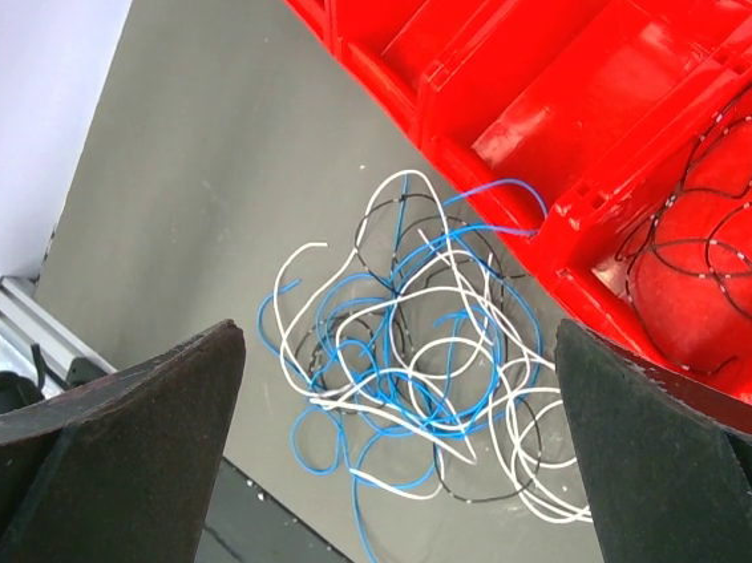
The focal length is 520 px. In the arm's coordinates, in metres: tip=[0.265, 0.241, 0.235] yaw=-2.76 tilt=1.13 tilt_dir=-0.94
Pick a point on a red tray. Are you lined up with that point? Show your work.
Red tray: at (561, 63)
Spot straight below the gripper: (559, 347)
Error right in the picture ≈ 0.015 m
Error up in the picture ≈ 0.195 m
Picture right, in the arm's axes = (cos(yaw), sin(yaw)) = (cos(-2.76), sin(-2.76)) = (-0.928, -0.372)
Picture up, in the arm's axes = (-sin(yaw), cos(yaw)) = (0.372, -0.928)
Move = error right × picture right + error up × picture up = 0.015 × (-0.928, -0.372) + 0.195 × (0.372, -0.928) = (0.059, -0.187) m
New position = tip + move = (0.265, 0.241) + (0.059, -0.187) = (0.324, 0.054) m
Distance to move = √(0.059² + (-0.187)²) = 0.196 m
Lined up (within 0.02 m)? 0.196 ≥ 0.02, so no
